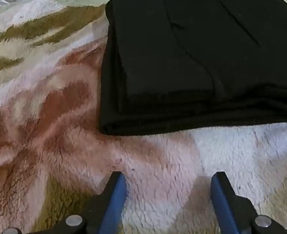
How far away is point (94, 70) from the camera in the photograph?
179mm

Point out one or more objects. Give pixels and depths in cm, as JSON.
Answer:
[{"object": "fleecy floral blanket", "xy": [24, 160], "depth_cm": 14.0}, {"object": "black pants", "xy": [218, 54], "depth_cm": 15.0}]

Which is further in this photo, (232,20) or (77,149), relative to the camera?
(232,20)

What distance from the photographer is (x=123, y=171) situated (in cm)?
12.5

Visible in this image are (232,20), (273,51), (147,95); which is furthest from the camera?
(232,20)

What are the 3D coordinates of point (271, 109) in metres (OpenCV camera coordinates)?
(0.087, -0.005, 0.136)

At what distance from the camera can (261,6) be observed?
18.8 cm

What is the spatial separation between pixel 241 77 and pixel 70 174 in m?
0.118

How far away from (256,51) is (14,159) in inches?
7.87

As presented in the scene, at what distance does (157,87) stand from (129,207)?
6.6 cm

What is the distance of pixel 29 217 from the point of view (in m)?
0.114

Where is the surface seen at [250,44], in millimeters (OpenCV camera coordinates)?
(84, -58, 157)

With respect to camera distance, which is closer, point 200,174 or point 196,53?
point 200,174

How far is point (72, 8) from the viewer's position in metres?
0.271

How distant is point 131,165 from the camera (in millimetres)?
127

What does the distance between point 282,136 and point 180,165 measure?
7.9cm

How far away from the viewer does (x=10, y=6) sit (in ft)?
0.942

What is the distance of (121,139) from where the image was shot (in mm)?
140
